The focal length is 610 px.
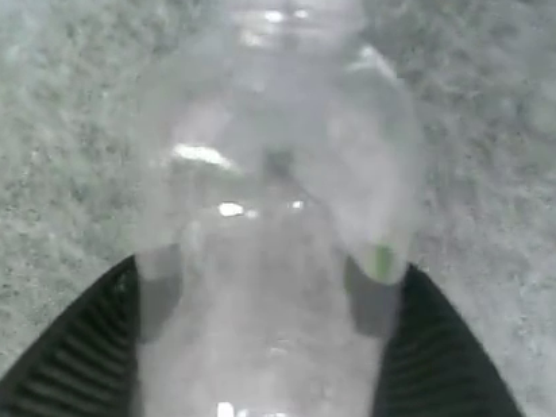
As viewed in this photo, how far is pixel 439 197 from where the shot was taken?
144 millimetres

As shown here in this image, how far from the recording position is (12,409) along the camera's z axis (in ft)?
0.278

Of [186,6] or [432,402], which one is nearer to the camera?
[432,402]

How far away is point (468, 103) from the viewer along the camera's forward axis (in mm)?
131

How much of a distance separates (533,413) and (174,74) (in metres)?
0.137

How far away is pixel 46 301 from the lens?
0.545ft

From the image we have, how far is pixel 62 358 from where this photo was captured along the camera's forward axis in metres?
0.096

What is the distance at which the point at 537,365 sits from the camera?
0.168 metres

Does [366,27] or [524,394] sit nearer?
[366,27]

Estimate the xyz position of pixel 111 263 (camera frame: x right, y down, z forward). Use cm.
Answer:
(-4.3, 1.4, 15.9)

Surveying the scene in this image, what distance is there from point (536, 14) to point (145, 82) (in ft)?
0.273

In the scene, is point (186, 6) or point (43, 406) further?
point (186, 6)

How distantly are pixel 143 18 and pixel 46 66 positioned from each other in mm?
25

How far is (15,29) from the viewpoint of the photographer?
129 millimetres

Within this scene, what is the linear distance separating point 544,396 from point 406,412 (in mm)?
104

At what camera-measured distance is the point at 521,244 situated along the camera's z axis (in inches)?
5.88

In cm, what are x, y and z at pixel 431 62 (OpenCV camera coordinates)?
(3.2, -3.1, 12.7)
